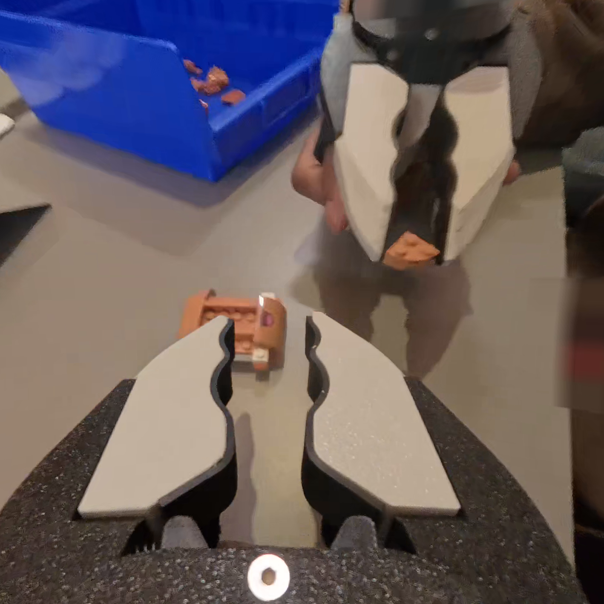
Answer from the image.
Can you tell how much farther the camera is from the spot at pixel 64,378 than from the spot at pixel 34,528 in cm?
13.8 cm
Is it more than 20 cm from the camera to the spot at pixel 46,188? (yes/no)
yes
Range to the spot at pixel 292,93 in cm?
34.4 cm
Given the spot at pixel 481,268 and the spot at pixel 343,351, return the one closer to the camera.
the spot at pixel 343,351
